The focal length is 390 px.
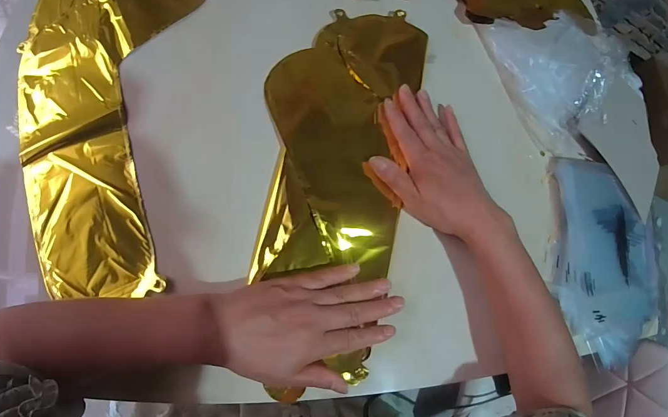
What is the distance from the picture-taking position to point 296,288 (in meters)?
0.32

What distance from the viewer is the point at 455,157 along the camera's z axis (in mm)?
370

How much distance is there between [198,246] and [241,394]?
0.446ft

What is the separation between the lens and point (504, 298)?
0.32 meters

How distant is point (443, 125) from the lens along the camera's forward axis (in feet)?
1.33

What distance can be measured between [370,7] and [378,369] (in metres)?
0.41

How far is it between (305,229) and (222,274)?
84mm

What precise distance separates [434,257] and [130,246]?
0.29m

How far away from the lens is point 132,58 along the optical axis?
346 mm

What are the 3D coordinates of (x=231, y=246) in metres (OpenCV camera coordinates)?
(-0.091, 0.032, 0.332)

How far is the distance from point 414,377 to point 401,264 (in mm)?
112

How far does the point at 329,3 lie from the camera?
413mm

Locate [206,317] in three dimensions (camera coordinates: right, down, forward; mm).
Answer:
(-96, 79, 268)

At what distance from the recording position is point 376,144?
390 mm

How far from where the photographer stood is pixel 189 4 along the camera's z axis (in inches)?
14.68

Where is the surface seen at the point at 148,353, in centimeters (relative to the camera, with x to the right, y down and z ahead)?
(-14.2, 10.5, 25.2)

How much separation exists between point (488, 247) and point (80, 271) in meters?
0.37

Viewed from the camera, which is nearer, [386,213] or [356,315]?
[356,315]

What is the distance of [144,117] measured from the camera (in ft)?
1.11
